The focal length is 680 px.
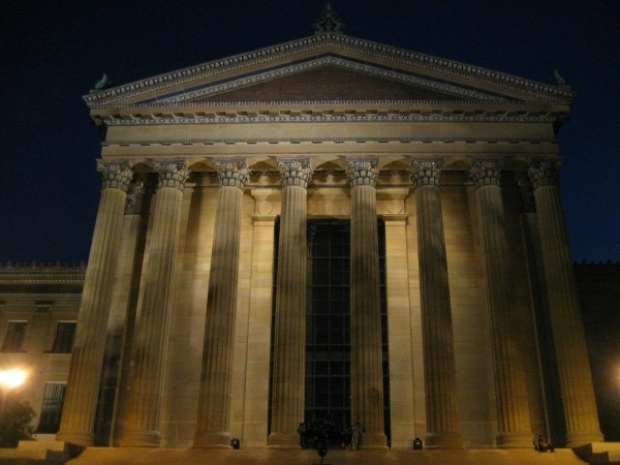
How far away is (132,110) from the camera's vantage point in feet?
122

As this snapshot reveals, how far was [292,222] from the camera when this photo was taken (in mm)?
35062

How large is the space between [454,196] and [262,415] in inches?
645

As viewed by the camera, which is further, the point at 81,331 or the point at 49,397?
the point at 49,397

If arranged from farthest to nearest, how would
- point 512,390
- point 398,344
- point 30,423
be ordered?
point 30,423
point 398,344
point 512,390

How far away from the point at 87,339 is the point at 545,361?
22817 mm

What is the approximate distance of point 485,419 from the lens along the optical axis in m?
34.3

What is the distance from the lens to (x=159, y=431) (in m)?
32.6

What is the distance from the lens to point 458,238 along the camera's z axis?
38.6m

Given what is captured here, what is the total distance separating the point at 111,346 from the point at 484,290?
20.0 meters

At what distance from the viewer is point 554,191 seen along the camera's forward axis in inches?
1393

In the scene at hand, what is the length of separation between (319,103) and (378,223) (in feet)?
26.9

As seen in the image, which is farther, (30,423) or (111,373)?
(30,423)

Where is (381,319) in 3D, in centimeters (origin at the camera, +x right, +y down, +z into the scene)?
(399, 485, 3806)

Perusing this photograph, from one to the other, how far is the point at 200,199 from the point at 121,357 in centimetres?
1006

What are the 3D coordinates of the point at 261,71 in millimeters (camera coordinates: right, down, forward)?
(-2697, -9019, 38438)

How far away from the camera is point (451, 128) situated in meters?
36.6

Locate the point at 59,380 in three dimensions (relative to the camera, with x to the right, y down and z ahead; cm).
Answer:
(-1806, 1068, 4934)

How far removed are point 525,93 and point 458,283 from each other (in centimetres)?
1082

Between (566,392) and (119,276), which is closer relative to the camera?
(566,392)

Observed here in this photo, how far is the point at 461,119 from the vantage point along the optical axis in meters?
36.7

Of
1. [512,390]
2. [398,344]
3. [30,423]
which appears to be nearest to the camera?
[512,390]

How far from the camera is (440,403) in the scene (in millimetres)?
30984
